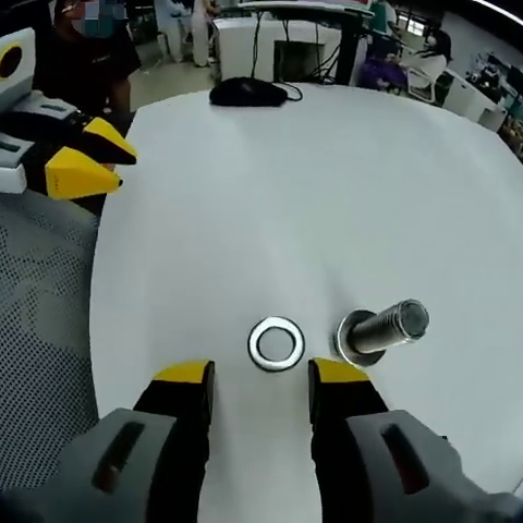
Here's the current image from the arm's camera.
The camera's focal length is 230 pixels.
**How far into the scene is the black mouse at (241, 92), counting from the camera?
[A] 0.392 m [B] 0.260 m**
[B] 0.260 m

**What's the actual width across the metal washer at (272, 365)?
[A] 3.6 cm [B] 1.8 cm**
[A] 3.6 cm

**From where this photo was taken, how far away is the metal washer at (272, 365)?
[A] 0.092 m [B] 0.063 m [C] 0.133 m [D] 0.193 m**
[C] 0.133 m

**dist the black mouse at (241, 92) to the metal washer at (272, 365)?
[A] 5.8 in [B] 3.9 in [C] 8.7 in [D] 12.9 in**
[D] 12.9 in

